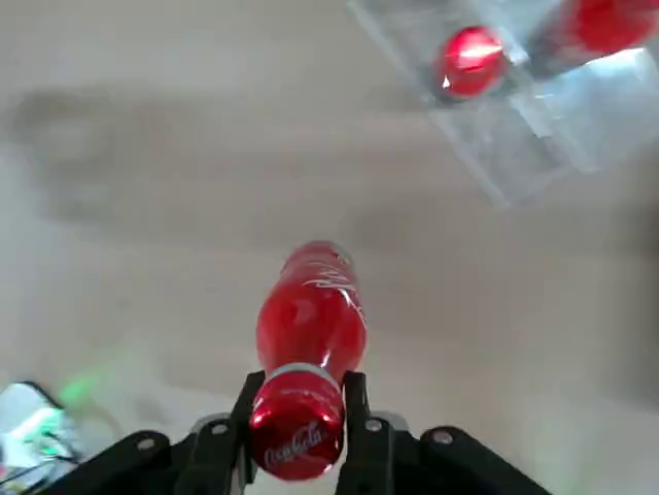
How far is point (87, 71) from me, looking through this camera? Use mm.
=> 598 millimetres
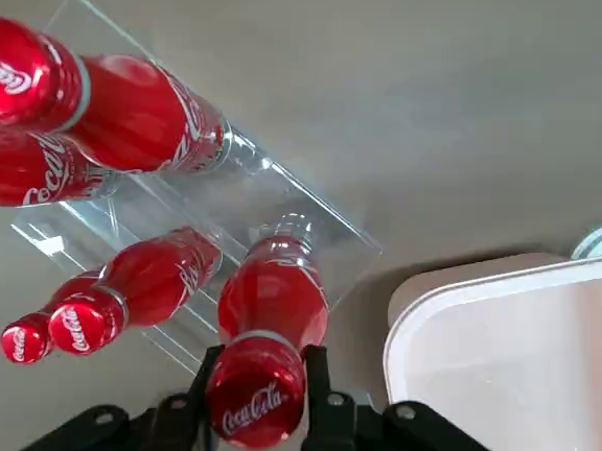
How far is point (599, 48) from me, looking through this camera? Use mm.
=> 405 millimetres
